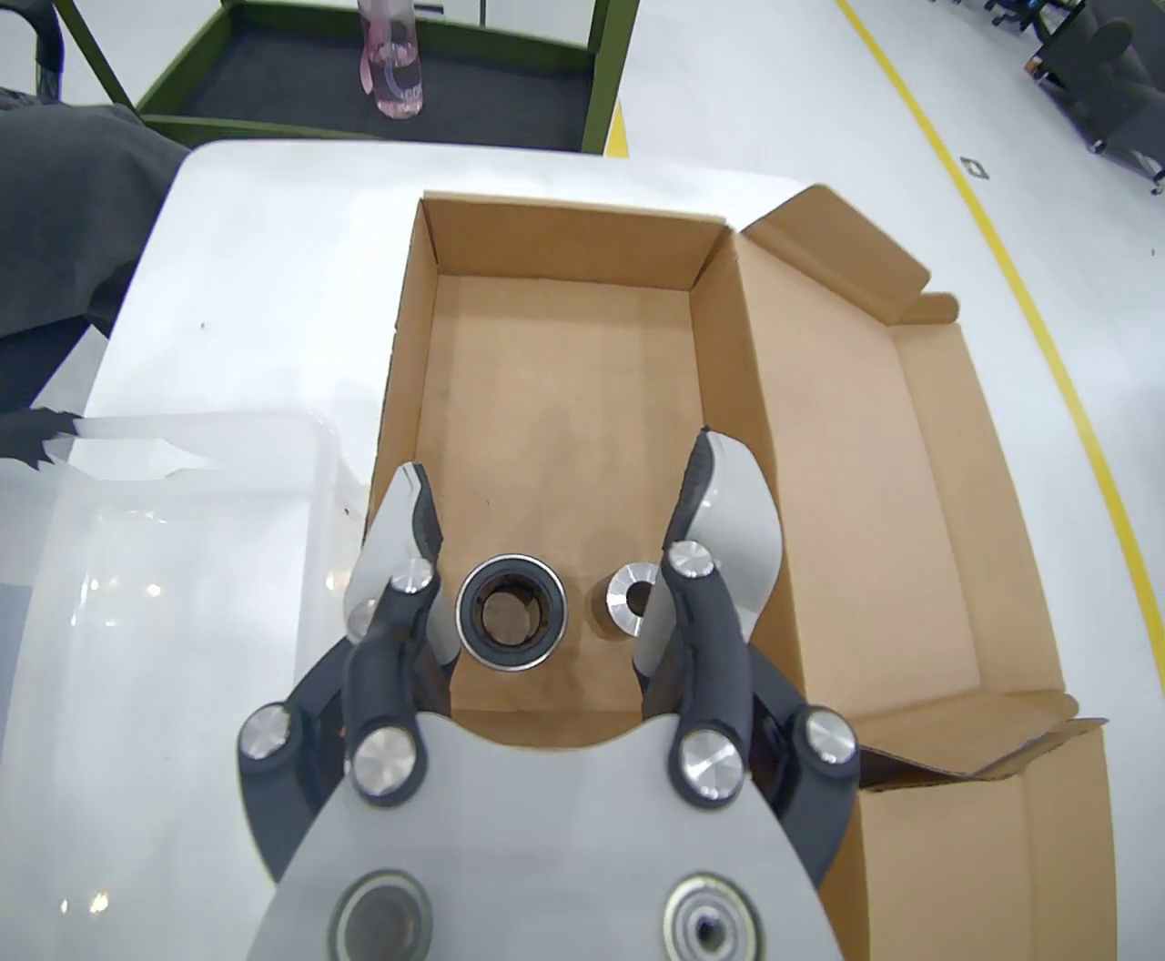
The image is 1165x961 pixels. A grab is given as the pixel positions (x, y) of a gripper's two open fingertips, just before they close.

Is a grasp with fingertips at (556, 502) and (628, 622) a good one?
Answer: No

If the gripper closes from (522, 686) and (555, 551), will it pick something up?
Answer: Yes

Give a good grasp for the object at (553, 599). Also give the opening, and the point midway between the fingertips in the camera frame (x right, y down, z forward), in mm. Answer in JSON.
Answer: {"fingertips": [[478, 682], [552, 549]], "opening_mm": 73, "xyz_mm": [-28, 76, 221]}

